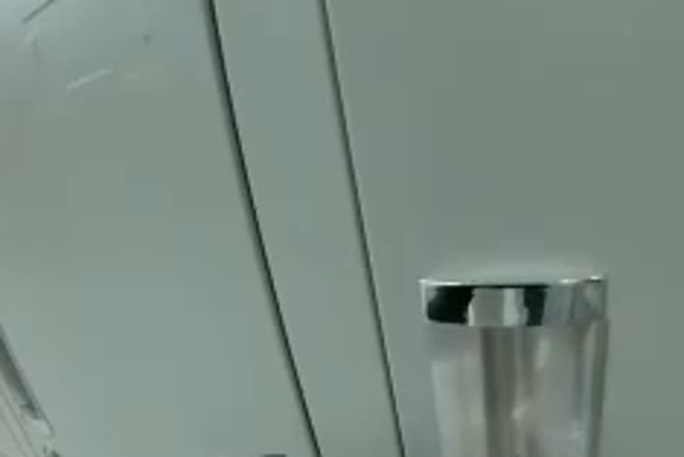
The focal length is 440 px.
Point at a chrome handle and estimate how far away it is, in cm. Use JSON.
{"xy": [516, 397], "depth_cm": 10.9}
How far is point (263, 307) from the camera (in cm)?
12.6
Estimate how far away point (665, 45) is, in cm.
7.3
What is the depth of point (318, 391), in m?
0.13
